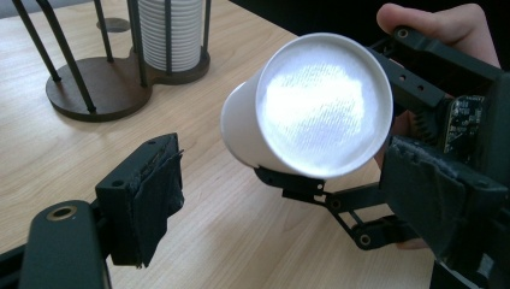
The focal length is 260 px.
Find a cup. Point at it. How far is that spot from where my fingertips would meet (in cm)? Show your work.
Where the fingertips would meet: pixel (278, 149), depth ≈ 11.2 cm
Cup: pixel (307, 114), depth ≈ 9.9 cm
Forward = object depth - fingertip depth = 9.9 - 11.2 = -1.3 cm
Right of the fingertips ≈ 1.0 cm
Down from the fingertips ≈ -1.3 cm
Total distance = √(forward² + right² + down²) = √((-1.3)² + 1.0² + (-1.3)²) = 2.1 cm
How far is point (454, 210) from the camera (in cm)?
6.3
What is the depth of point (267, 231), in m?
0.231
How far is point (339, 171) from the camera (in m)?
0.098
